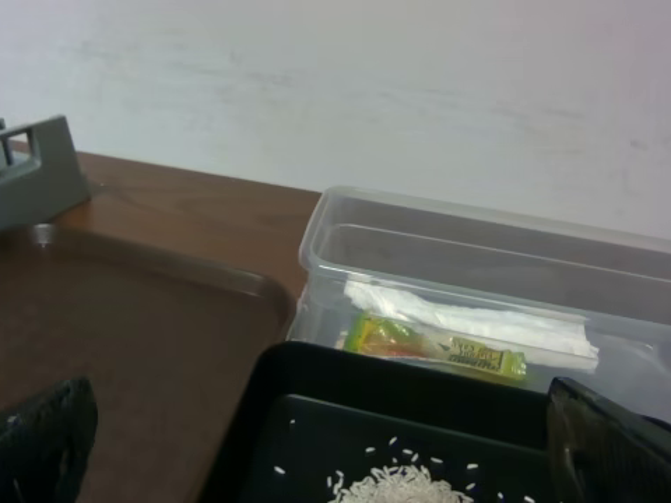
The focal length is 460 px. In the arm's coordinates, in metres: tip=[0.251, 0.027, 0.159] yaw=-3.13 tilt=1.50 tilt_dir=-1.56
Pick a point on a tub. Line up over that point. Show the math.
Tub: at (513, 266)
Where the gripper would land: below the image
Offset right in the image ≈ 0.173 m
Offset up in the image ≈ 0.261 m
Image right, in the arm's axes = (cos(yaw), sin(yaw)) = (cos(-3.13), sin(-3.13)) = (-1.000, -0.012)
Image up, in the arm's axes = (-sin(yaw), cos(yaw)) = (0.012, -1.000)
Move = offset right × image right + offset up × image up = 0.173 × (-1.000, -0.012) + 0.261 × (0.012, -1.000) = (-0.170, -0.263) m
Goal = tip + move = (0.251, 0.027) + (-0.170, -0.263) = (0.081, -0.236) m
Length of the move = √((-0.170)² + (-0.263)²) = 0.313 m
Lined up before moving (within 0.02 m)? 0.313 ≥ 0.02, so no
